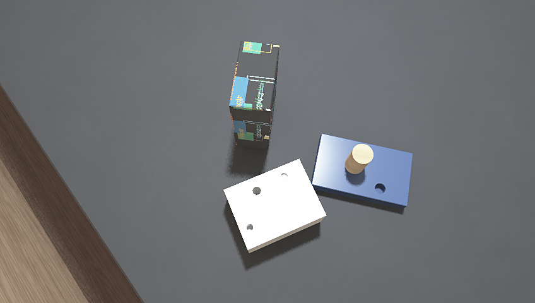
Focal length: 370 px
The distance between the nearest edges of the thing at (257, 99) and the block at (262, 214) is 30 millimeters.
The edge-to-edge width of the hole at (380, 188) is 10 millimeters.
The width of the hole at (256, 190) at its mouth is 7 millimeters.
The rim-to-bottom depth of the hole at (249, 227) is 9 millimeters.
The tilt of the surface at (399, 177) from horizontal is 0°.
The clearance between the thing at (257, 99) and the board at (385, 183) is 47 millimeters.
